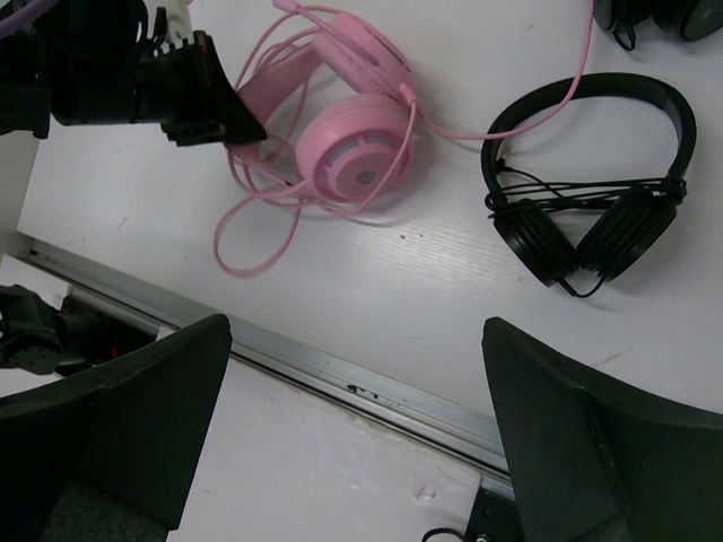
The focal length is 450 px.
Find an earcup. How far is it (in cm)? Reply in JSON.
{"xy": [347, 149], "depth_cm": 36.6}
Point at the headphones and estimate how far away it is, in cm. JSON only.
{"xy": [638, 208], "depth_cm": 28.6}
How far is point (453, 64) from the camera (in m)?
0.422
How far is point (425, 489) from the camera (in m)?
0.381
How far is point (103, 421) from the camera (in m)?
0.080
